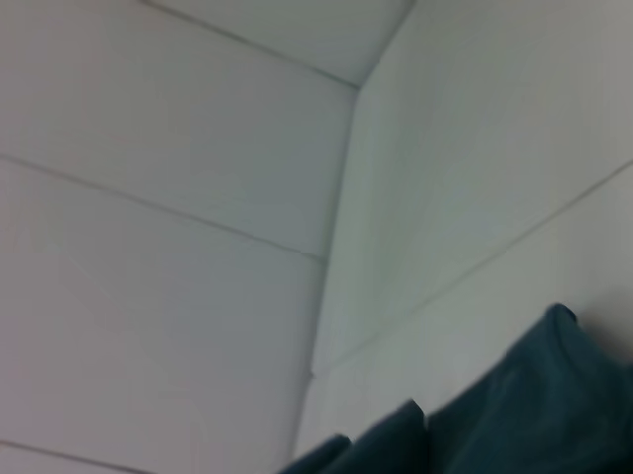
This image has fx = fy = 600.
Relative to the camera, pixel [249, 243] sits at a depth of 97 cm.
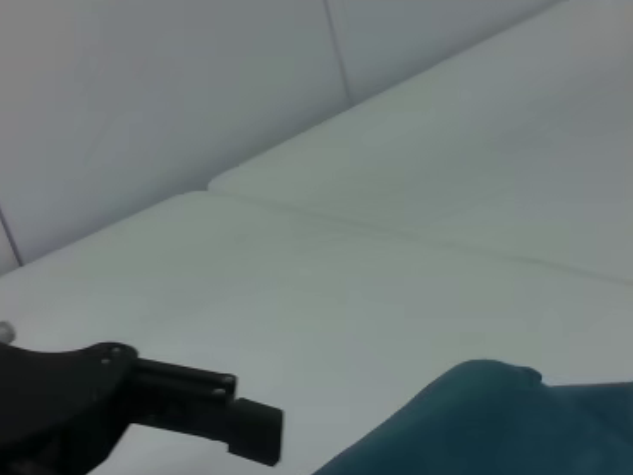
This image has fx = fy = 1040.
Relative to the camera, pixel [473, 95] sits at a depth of 101 cm.
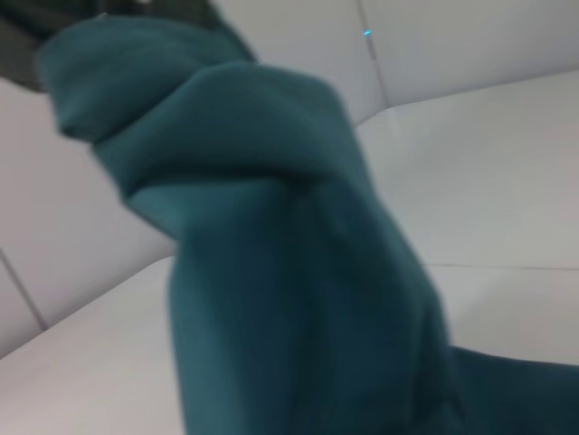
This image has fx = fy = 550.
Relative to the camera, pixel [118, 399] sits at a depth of 44 cm.
